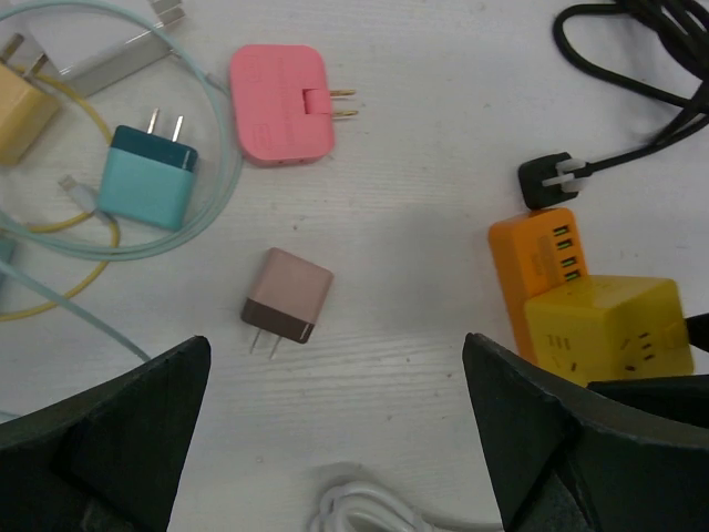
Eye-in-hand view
**Question:** If I nudge the yellow charger at (599, 327) away from the teal charger at (149, 172), which way does it travel in the photo, right or left?
A) right
B) left
**Answer:** A)

**Question:** Exchanging the pink adapter with the orange socket strip, does the pink adapter travel toward the image's left or right side?
A) right
B) left
**Answer:** A)

**Question:** In the camera image, which one lacks the other on its right side: the orange socket strip or the teal charger at (149, 172)?
A) the teal charger
B) the orange socket strip
**Answer:** B)

**Question:** Suppose something hits the pink adapter on the side next to the yellow charger at (599, 327). Does the pink adapter move right or left in the image?
A) right
B) left
**Answer:** B)

